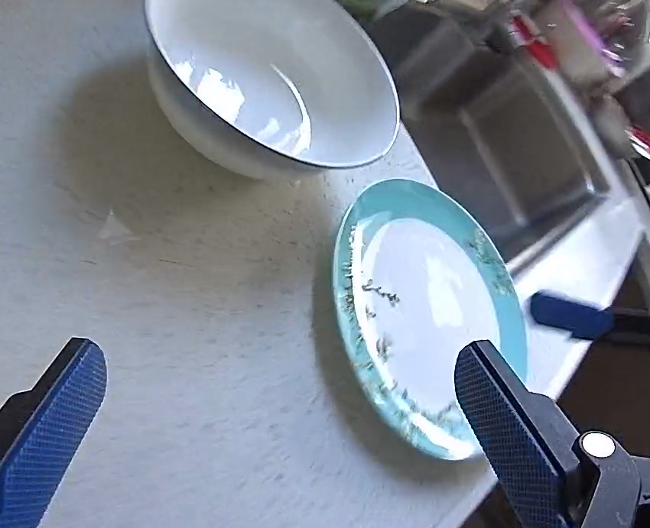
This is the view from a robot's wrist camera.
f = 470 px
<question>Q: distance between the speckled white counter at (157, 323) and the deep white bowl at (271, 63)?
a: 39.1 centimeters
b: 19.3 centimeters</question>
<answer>b: 19.3 centimeters</answer>
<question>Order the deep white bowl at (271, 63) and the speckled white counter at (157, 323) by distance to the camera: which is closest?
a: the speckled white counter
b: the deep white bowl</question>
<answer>a: the speckled white counter</answer>
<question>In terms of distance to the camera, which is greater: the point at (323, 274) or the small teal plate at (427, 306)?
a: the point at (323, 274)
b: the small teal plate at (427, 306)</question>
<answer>b: the small teal plate at (427, 306)</answer>
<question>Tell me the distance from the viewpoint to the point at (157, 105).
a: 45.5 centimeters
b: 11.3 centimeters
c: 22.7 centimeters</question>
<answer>c: 22.7 centimeters</answer>
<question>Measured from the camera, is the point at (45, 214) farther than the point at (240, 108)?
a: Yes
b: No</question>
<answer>b: No</answer>
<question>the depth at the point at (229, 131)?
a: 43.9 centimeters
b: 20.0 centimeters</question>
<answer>b: 20.0 centimeters</answer>
